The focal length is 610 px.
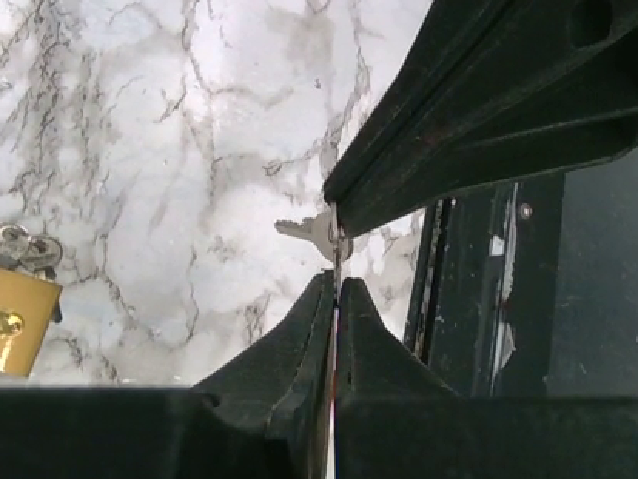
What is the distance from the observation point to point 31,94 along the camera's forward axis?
0.318 m

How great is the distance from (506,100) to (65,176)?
267mm

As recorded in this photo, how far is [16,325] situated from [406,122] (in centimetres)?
23.3

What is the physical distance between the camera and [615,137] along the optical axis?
0.150 metres

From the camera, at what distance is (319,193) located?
39.6 centimetres

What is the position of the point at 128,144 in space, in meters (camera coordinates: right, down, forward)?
(-0.105, -0.053, 0.340)

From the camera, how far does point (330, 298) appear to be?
0.125 meters

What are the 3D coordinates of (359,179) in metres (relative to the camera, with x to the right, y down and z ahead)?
(0.010, -0.015, 0.147)

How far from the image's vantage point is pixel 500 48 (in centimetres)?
11.4

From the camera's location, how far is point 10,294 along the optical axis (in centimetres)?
29.0

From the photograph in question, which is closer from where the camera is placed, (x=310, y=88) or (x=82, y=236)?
(x=82, y=236)

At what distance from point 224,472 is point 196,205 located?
0.317 metres

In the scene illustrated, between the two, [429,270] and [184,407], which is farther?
[429,270]

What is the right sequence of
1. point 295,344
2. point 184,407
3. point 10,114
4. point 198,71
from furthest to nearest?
point 198,71 > point 10,114 > point 295,344 > point 184,407

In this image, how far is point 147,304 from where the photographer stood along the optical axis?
33.7 centimetres

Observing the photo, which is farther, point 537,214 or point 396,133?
point 537,214

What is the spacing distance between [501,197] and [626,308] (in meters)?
0.183

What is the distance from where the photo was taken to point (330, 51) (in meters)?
0.411

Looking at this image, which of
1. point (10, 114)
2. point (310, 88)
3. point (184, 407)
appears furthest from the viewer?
point (310, 88)

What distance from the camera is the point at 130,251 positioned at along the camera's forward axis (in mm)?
335

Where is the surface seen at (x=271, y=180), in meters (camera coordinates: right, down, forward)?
(-0.029, -0.037, 0.381)

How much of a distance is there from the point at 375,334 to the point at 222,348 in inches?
10.37

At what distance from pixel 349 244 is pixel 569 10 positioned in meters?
0.083
